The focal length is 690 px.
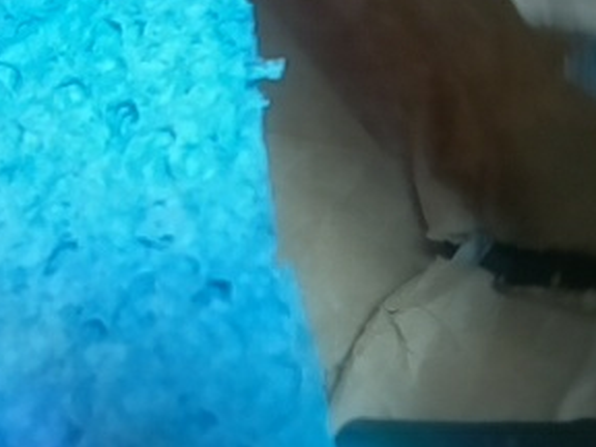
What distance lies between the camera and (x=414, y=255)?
0.573 ft

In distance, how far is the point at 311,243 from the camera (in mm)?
169

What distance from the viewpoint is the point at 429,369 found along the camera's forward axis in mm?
166

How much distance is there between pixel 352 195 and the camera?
0.173m
